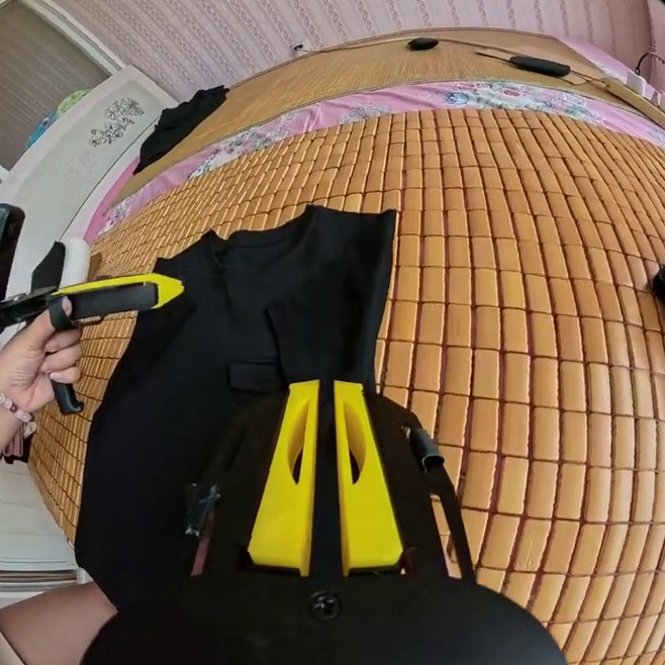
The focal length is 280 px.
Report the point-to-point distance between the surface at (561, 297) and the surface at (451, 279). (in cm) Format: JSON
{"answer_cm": 10.8}
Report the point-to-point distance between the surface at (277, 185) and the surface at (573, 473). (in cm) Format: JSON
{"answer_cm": 54.0}
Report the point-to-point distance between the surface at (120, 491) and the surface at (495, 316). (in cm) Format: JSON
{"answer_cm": 50.6}
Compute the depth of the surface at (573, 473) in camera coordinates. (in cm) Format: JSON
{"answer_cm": 15.0}
